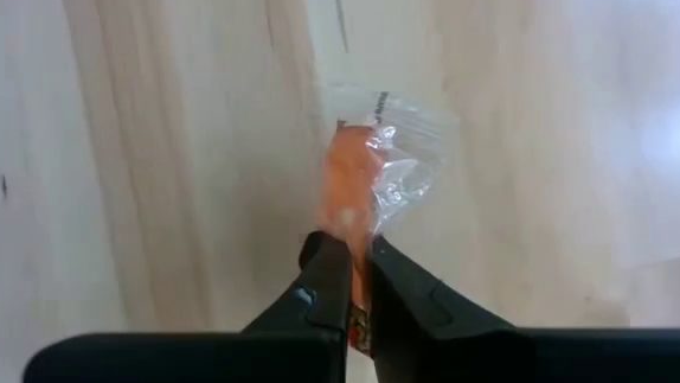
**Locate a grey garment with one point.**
I'd need a view that shows the grey garment, and this one doesn't.

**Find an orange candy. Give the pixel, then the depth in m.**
(348, 191), 0.11 metres

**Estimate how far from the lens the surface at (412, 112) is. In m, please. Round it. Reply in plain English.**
Somewhere near 0.13 metres.

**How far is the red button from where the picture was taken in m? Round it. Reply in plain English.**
There isn't a red button in this view.

